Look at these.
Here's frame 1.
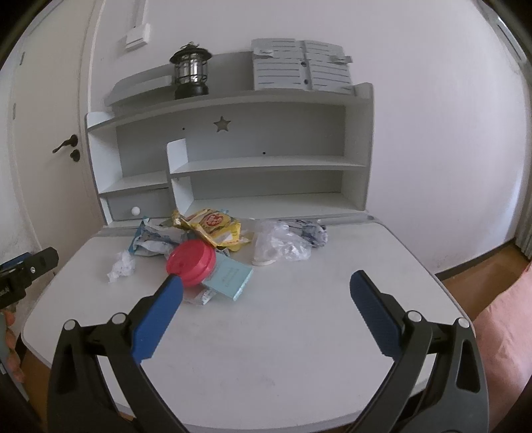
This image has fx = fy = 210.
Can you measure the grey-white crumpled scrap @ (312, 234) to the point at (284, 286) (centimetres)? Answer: 11.6 centimetres
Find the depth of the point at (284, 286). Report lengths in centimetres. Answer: 29.3 centimetres
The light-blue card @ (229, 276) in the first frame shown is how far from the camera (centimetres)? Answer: 27.4 centimetres
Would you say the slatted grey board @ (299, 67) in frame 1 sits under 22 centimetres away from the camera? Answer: No
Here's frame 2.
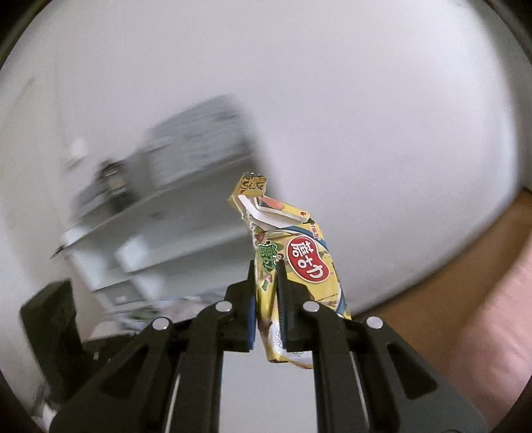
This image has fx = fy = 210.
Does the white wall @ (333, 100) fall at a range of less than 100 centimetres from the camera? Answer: Yes
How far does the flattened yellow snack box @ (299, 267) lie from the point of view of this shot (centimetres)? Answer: 14.2 centimetres
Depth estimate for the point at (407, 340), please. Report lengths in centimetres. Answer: 68.3 centimetres
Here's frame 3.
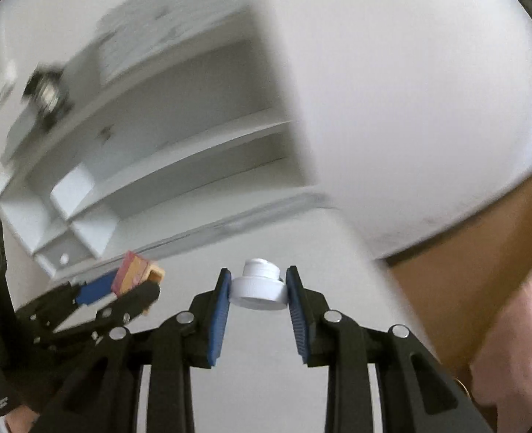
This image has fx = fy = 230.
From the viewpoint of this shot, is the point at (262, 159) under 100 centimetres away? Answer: Yes
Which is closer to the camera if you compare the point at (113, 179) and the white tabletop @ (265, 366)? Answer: The white tabletop @ (265, 366)
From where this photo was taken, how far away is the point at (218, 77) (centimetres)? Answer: 38.0 centimetres
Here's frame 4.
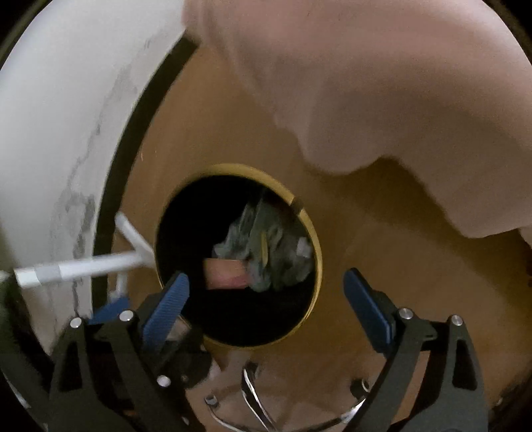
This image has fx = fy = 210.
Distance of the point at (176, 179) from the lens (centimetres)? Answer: 63.1 centimetres
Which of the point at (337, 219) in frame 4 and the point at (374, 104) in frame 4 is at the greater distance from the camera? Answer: The point at (337, 219) in frame 4
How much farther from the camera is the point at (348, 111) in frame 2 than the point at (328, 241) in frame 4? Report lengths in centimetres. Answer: 9.3 centimetres
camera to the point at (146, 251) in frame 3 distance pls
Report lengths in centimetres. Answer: 40.4 centimetres
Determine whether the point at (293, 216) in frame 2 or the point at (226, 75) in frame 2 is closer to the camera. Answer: The point at (293, 216) in frame 2
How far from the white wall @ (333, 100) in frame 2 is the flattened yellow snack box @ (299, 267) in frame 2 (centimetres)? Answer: 61.4 centimetres
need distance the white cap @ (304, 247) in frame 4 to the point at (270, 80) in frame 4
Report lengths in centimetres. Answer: 29.4 centimetres
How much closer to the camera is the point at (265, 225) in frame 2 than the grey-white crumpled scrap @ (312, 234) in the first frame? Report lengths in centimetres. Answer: 19.7 centimetres
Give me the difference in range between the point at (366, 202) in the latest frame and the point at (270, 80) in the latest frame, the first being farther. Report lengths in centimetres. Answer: 27.9 centimetres
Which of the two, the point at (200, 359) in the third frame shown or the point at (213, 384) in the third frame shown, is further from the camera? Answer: The point at (213, 384) in the third frame shown
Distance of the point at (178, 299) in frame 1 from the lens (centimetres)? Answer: 9.8 centimetres
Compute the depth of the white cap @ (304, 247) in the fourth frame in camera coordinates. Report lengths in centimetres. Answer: 38.1 centimetres
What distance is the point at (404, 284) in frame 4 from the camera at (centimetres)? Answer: 40.5 centimetres
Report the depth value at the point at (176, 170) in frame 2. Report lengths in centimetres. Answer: 49.3 centimetres
